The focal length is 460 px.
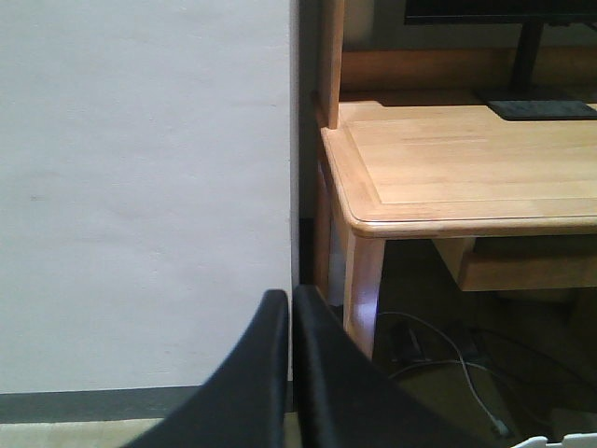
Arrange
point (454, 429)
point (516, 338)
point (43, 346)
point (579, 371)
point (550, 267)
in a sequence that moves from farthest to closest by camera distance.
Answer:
point (516, 338) → point (579, 371) → point (43, 346) → point (550, 267) → point (454, 429)

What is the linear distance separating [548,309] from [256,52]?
1267 millimetres

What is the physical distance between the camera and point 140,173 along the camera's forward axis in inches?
31.50

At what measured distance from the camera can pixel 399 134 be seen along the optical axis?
0.76 m

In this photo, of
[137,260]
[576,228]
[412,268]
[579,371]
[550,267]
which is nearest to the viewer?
[576,228]

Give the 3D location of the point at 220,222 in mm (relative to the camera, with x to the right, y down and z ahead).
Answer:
(-127, 33, 857)

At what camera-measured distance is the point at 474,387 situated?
1.21 metres

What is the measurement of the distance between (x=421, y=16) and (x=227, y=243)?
0.52m

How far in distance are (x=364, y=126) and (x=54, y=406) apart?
3.136ft

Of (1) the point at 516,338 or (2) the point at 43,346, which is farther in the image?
(1) the point at 516,338

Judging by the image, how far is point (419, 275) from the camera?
5.213ft

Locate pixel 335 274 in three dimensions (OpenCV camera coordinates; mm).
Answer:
(116, 176, 1162)

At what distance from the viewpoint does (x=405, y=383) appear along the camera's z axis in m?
1.23

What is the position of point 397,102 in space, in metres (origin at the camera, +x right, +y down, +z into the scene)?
(0.212, -0.200, 0.904)

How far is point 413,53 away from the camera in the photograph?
3.094 feet

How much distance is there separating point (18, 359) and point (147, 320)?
12.35 inches

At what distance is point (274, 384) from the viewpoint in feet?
0.25

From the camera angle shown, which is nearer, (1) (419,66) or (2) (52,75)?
(2) (52,75)

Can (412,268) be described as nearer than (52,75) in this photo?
No

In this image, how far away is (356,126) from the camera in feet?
2.60

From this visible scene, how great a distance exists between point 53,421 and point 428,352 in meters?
0.98

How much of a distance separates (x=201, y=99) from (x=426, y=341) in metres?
0.98

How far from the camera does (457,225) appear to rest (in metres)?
0.53
